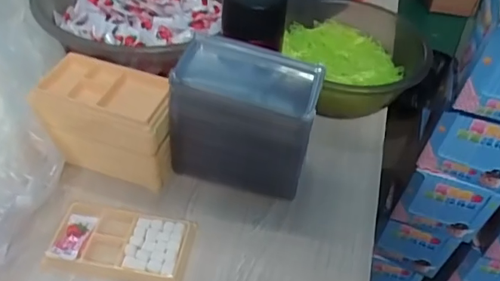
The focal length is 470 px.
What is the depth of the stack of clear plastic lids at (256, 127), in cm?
50.6
